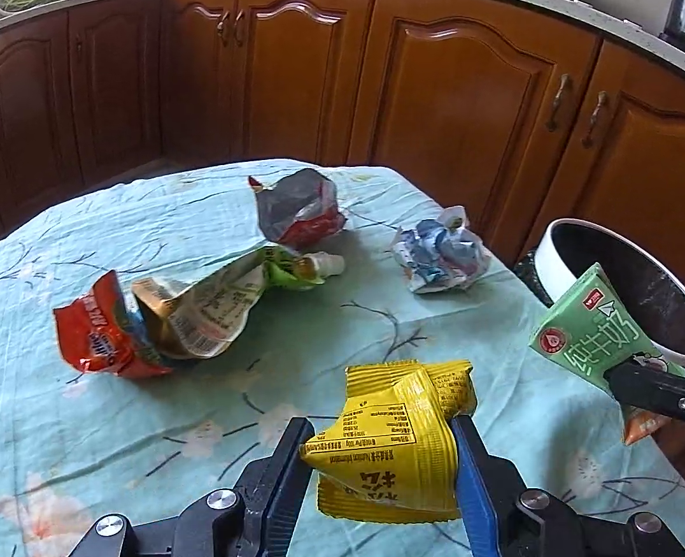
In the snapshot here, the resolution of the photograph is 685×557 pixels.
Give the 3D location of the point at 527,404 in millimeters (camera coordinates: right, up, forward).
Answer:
(110, -73, 208)

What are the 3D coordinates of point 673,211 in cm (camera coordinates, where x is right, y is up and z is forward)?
(57.8, 14.3, 51.0)

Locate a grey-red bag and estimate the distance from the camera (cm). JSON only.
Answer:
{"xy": [301, 208], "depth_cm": 26.7}

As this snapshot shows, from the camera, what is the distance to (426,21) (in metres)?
0.644

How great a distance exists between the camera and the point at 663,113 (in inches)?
17.78

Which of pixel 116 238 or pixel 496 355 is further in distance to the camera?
pixel 116 238

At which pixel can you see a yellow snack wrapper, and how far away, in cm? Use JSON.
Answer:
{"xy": [396, 437], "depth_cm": 10.3}

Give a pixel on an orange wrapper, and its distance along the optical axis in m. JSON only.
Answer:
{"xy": [104, 341], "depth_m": 0.172}

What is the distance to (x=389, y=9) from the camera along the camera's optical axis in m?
0.672

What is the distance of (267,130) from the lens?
104.8 cm

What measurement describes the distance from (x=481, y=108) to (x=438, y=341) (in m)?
0.596

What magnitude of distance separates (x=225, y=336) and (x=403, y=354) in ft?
0.348

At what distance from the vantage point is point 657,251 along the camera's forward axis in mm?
557

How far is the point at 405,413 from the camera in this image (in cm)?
11.2

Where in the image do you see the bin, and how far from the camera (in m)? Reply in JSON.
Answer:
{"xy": [562, 265], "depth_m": 0.273}

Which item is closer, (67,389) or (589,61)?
(67,389)

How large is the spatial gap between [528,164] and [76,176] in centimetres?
141.7

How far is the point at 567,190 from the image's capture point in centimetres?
63.5

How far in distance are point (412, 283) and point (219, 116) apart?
1.108m

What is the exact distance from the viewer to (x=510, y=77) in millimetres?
603

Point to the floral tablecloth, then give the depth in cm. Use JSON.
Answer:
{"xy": [46, 431], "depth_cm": 15.9}

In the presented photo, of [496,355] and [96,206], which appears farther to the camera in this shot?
[96,206]

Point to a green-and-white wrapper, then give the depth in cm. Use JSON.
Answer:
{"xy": [225, 303], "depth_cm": 21.8}
